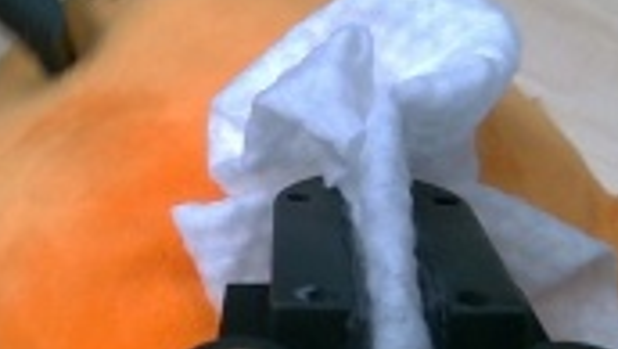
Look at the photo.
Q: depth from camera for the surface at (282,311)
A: 7.3 centimetres
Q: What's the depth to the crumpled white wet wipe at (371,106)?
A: 10.0 centimetres
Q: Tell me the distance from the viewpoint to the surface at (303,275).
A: 7.8 centimetres
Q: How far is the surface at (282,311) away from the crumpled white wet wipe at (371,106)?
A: 3.6 centimetres
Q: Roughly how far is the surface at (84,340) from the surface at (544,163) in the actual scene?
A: 7.8 centimetres
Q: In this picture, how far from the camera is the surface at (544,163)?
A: 13.0 centimetres
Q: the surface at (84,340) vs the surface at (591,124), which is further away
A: the surface at (591,124)
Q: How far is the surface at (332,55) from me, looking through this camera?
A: 10.6 centimetres
